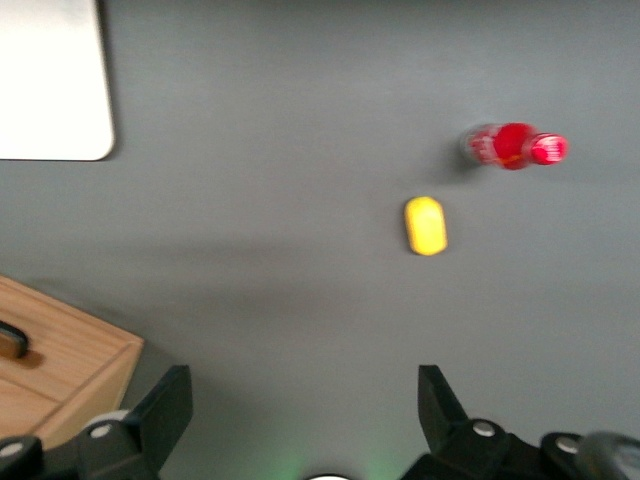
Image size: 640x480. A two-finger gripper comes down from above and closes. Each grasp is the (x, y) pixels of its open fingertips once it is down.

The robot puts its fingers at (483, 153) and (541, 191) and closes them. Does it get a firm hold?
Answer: No

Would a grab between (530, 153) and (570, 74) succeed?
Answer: No

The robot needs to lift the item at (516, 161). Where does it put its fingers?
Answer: [[522, 175], [534, 121]]

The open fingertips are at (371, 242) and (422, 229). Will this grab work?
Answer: No

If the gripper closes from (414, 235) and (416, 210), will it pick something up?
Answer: No

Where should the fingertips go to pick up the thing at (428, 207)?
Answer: [[399, 227], [446, 218]]

